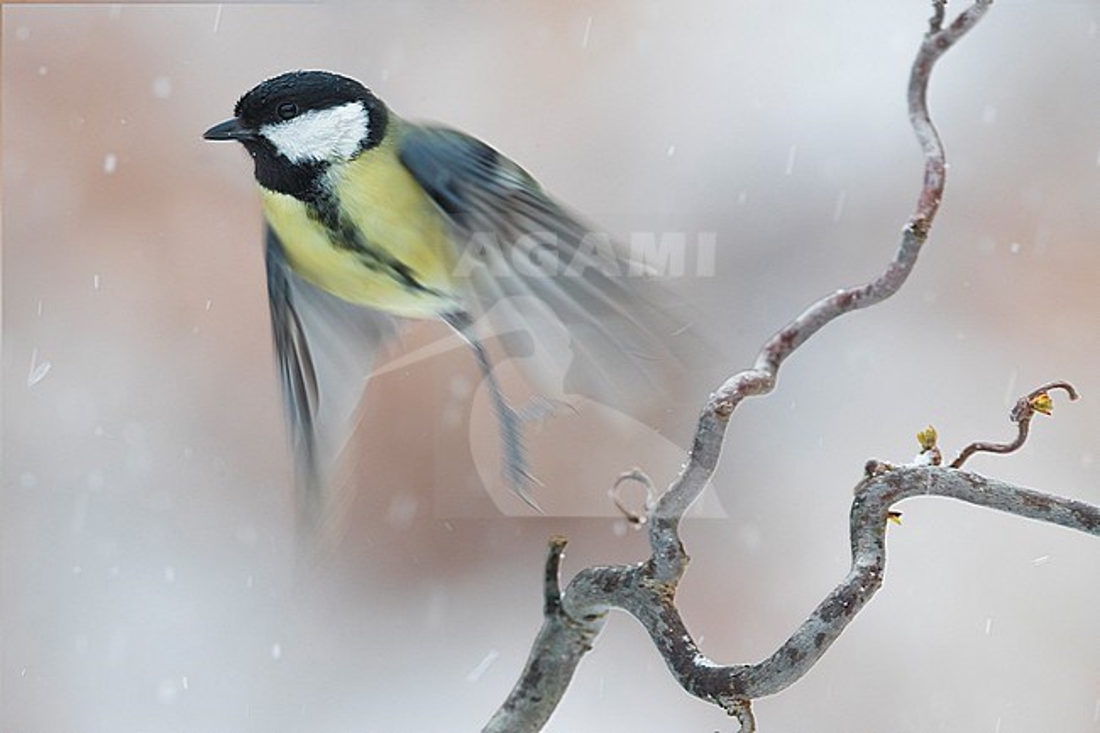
Guess how far the bird @ 427,261 is from the lens. In centimetres, please.
33.8
